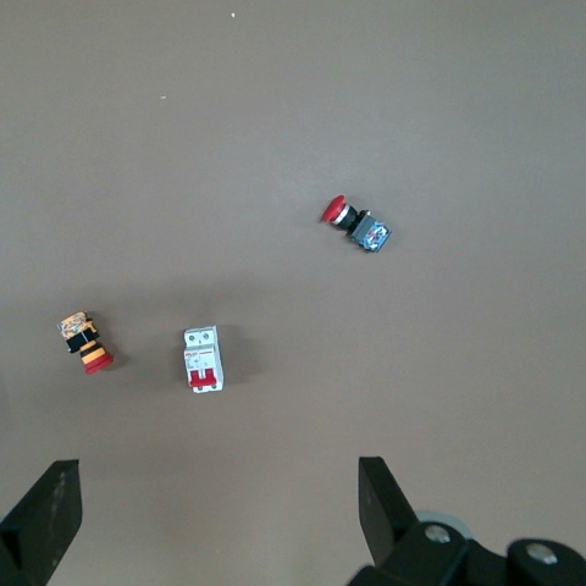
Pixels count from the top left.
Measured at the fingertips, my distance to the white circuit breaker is 0.40 m.
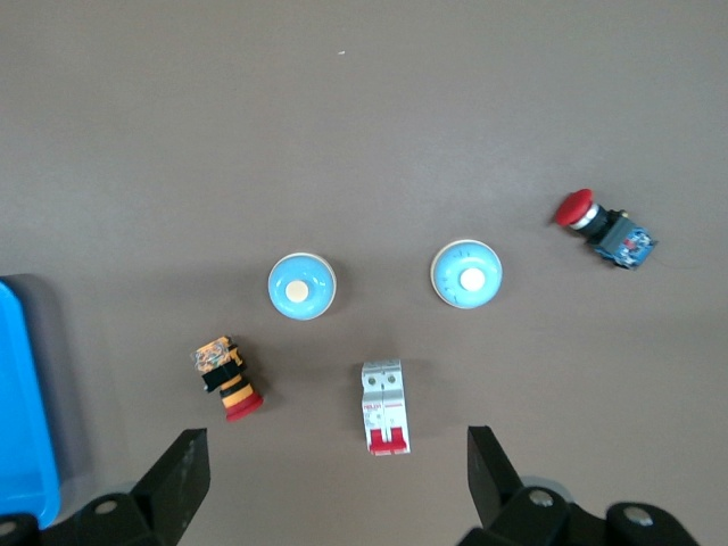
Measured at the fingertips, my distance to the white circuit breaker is 0.22 m.
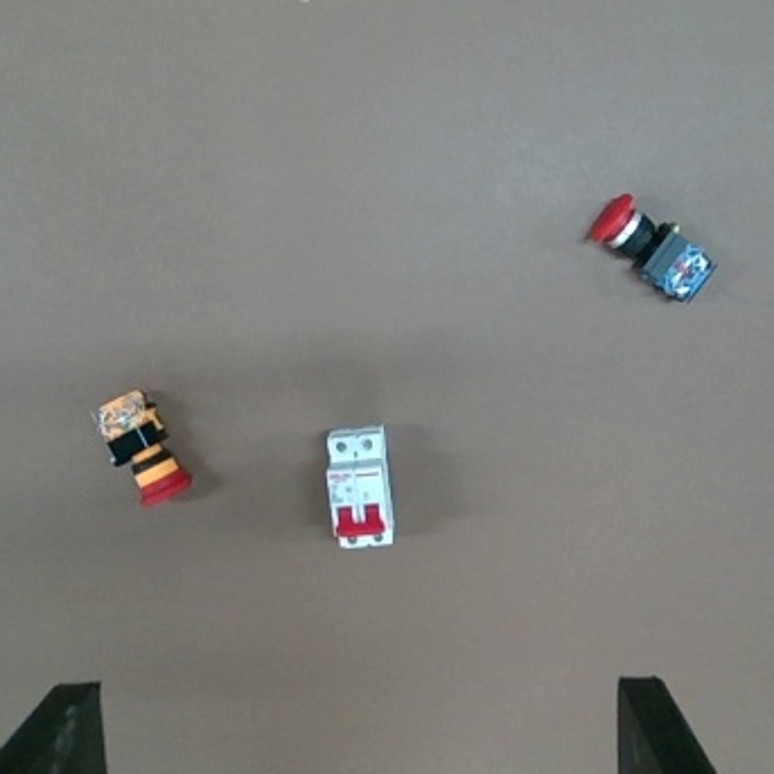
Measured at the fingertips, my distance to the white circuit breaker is 0.40 m.
